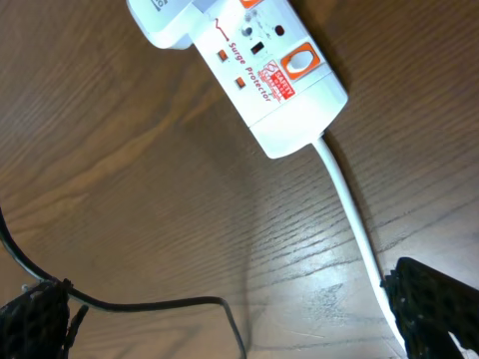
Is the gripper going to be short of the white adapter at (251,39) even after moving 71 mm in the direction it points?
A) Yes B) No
A

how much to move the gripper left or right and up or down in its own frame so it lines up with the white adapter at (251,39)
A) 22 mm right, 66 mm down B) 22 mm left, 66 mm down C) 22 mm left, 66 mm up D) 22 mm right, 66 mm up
D

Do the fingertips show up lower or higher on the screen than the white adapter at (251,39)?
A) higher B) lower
B

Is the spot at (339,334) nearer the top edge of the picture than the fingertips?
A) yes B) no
B

